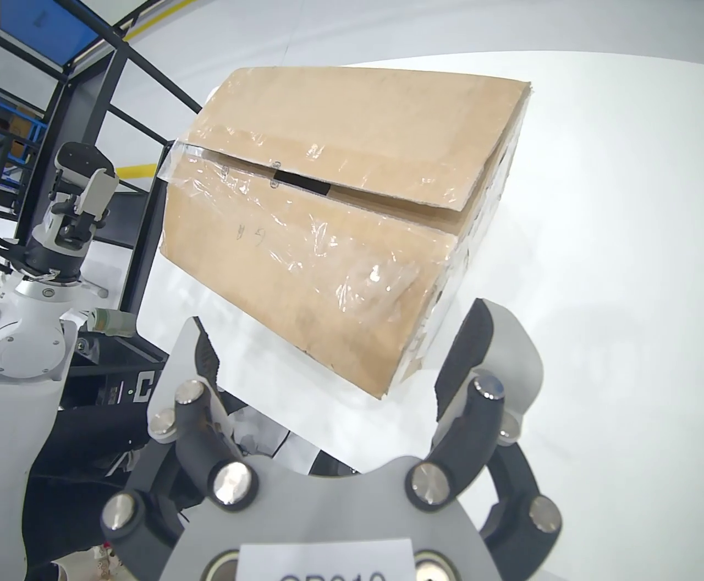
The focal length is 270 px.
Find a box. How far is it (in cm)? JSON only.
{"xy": [341, 219], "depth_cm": 20.6}
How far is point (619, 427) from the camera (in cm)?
24.3
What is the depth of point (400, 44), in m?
1.130
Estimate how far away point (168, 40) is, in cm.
200.3
